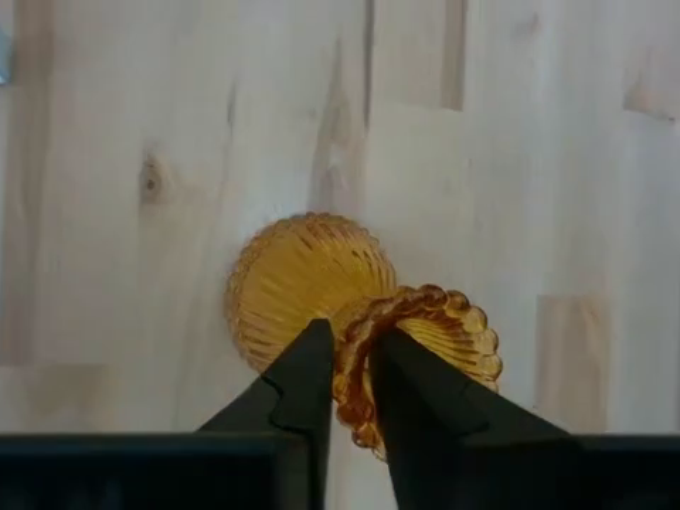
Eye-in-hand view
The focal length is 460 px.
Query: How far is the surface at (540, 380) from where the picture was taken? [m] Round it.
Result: 0.22 metres
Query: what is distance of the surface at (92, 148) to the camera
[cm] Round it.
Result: 16 centimetres
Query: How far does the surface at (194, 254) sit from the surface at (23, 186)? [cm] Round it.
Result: 6 centimetres
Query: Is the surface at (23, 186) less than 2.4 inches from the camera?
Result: no
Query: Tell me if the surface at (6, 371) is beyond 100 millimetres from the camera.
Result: yes
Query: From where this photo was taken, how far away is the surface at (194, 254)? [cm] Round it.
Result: 17 centimetres
